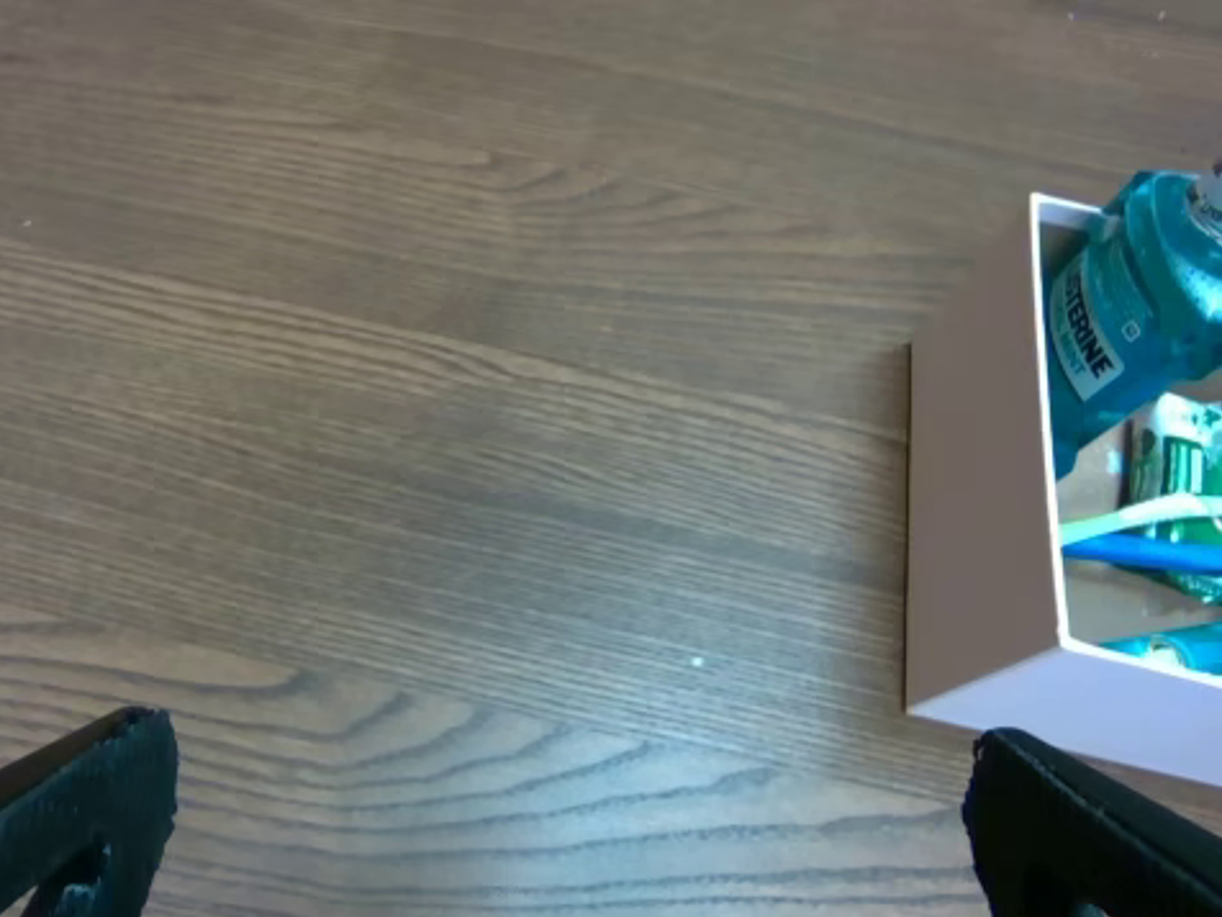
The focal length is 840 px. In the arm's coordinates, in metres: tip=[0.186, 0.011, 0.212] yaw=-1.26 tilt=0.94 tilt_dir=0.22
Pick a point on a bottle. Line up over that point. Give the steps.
Bottle: pixel (1156, 309)
Spot straight below the gripper: (488, 851)
Error right in the image ≈ 0.210 m
Error up in the image ≈ 0.160 m
Image right, in the arm's axes = (cos(yaw), sin(yaw)) = (cos(-1.26), sin(-1.26)) = (0.306, -0.952)
Image up, in the arm's axes = (-sin(yaw), cos(yaw)) = (0.952, 0.306)
Move = error right × image right + error up × image up = 0.210 × (0.306, -0.952) + 0.160 × (0.952, 0.306) = (0.217, -0.151) m
Goal = tip + move = (0.186, 0.011) + (0.217, -0.151) = (0.403, -0.140) m
Length of the move = √(0.217² + (-0.151)²) = 0.264 m
Already lined up (within 0.02 m)? 0.264 ≥ 0.02, so no
